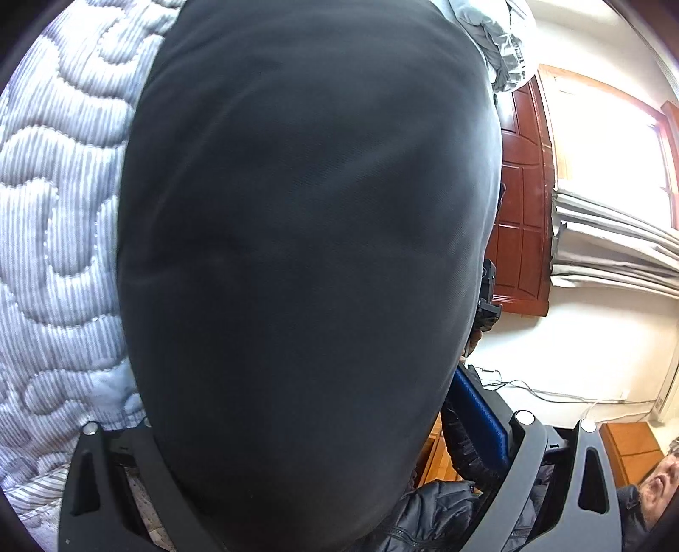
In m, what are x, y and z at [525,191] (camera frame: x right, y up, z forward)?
(0.971, 0.514, 1.033)

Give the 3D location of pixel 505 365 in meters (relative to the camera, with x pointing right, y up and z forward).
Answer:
(0.976, -0.444, 1.261)

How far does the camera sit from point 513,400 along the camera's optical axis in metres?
1.190

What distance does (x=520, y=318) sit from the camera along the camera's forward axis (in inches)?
47.26

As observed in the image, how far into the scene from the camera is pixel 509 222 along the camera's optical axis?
1092mm

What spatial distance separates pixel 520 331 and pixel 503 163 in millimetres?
927

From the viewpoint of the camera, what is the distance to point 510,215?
1.084 meters

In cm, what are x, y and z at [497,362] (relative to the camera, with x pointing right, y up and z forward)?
(91.8, -42.3, 127.7)

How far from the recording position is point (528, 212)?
3.435ft

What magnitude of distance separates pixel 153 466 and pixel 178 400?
0.077 feet

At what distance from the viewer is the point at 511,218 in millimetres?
1085

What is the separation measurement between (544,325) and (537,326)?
2.07 inches

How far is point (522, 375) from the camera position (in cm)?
122.2

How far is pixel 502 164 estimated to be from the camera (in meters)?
1.050

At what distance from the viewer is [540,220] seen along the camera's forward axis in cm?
102.9

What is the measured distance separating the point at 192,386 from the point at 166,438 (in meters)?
0.024
